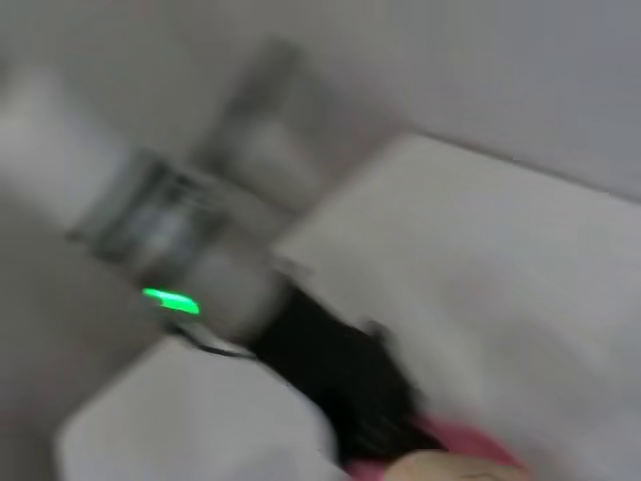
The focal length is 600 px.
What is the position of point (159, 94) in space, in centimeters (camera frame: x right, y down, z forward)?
(-28.7, -25.2, 104.4)

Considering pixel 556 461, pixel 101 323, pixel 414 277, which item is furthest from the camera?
pixel 101 323

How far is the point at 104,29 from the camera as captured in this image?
3.208 feet

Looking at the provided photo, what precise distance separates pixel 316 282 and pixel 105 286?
2.115 ft

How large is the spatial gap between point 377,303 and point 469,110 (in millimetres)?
211

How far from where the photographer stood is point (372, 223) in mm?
683

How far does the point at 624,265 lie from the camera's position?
0.479 meters

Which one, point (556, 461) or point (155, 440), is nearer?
point (556, 461)

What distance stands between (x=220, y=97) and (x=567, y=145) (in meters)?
0.701

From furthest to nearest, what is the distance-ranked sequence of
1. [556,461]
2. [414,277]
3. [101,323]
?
1. [101,323]
2. [414,277]
3. [556,461]

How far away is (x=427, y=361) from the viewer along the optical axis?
514 millimetres

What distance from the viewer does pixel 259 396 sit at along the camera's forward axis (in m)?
0.590

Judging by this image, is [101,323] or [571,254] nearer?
[571,254]

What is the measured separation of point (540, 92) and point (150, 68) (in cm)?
72.6

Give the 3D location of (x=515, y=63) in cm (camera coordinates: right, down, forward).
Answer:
(15.1, -14.3, 49.1)

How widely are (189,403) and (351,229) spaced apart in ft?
0.843

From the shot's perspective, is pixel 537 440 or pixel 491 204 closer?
pixel 537 440

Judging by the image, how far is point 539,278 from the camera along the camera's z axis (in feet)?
1.683

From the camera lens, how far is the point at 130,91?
103.2 centimetres

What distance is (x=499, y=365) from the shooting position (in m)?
0.479

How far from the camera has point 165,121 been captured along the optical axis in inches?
41.95

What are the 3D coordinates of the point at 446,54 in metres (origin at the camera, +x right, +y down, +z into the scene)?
(0.109, -0.171, 0.558)

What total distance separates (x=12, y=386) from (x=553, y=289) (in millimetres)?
1120
